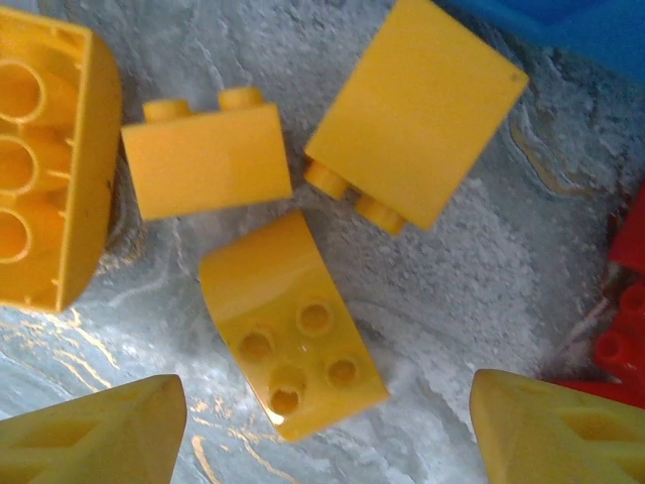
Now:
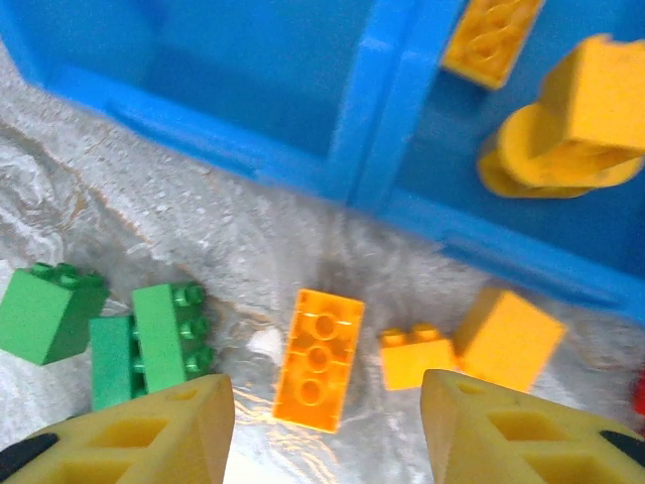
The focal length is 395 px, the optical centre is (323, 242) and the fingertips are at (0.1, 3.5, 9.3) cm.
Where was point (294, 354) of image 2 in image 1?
out of view
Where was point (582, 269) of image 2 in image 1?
out of view
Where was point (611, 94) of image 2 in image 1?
out of view
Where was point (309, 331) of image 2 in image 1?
out of view
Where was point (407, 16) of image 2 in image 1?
out of view
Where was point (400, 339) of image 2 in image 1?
[175, 108]
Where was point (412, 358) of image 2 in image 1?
[196, 150]
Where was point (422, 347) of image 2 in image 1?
[219, 124]
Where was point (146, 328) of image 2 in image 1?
out of view
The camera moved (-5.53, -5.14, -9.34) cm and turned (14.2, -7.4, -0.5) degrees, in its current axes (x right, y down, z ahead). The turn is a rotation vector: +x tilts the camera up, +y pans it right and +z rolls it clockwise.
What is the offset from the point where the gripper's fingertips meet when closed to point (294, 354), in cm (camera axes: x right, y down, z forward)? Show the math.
Match in image 1: out of view, so can't triangulate
Depth ≈ 19.2 cm
Right of the camera = (x - centre x) × depth / focal length = (294 - 323) × 19.2 / 395 = -1.4 cm
Down from the camera = (y - centre y) × depth / focal length = (354 - 242) × 19.2 / 395 = 5.4 cm
From the fingertips = (right, down, depth) - fingertips = (-1.4, 5.4, 19.2) - (0.1, 3.5, 9.3) = (-1.5, 1.9, 9.9) cm
If I closed now, would that point be between the fingertips? no
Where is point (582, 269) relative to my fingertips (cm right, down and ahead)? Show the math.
Match in image 1: out of view, so can't triangulate
Depth ≈ 15.3 cm
Right of the camera = (x - centre x) × depth / focal length = (582 - 323) × 15.3 / 395 = 10.0 cm
Down from the camera = (y - centre y) × depth / focal length = (269 - 242) × 15.3 / 395 = 1.0 cm
From the fingertips = (right, down, depth) - fingertips = (10.0, 1.0, 15.3) - (0.1, 3.5, 9.3) = (9.9, -2.5, 6.0) cm
If I closed now, would that point be between the fingertips? no
